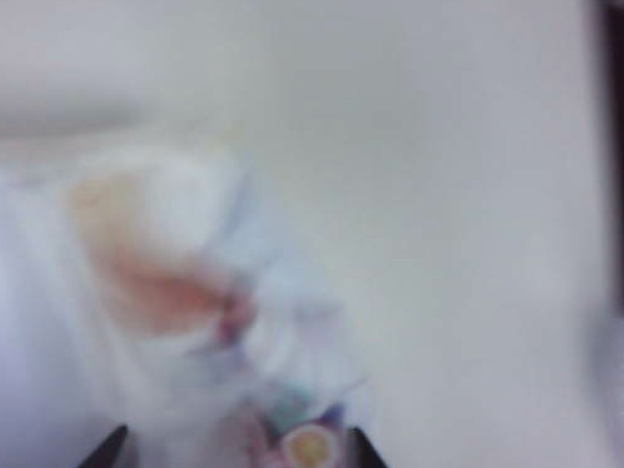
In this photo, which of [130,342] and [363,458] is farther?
[130,342]

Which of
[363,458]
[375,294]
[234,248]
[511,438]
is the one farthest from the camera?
[511,438]

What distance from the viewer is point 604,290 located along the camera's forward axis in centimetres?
24.1

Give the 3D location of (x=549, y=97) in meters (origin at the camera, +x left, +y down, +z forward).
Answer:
(-0.099, -0.057, 0.236)

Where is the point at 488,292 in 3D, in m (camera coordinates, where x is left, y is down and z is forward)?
(-0.065, 0.022, 0.211)

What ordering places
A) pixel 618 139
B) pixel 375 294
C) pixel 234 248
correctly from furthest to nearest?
1. pixel 618 139
2. pixel 375 294
3. pixel 234 248

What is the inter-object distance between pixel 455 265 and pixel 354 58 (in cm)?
8.1

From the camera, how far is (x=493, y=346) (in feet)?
0.687

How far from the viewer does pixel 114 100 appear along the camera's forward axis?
15.1 centimetres

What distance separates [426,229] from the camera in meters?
0.199

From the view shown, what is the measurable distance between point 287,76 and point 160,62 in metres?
0.041

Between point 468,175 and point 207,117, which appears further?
point 468,175

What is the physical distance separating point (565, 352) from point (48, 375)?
0.187 metres

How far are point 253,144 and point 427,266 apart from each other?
7.6 centimetres

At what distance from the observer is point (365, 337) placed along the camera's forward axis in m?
0.184

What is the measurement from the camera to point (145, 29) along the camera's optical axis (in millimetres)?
157

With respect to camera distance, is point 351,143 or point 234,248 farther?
point 351,143

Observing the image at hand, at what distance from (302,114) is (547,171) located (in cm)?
11.3

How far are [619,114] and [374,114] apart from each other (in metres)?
0.134

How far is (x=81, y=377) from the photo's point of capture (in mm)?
140

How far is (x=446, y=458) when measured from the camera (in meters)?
0.195

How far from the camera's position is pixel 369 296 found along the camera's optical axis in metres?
0.186

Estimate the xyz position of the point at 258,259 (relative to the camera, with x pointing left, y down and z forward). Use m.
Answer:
(0.016, 0.007, 0.166)
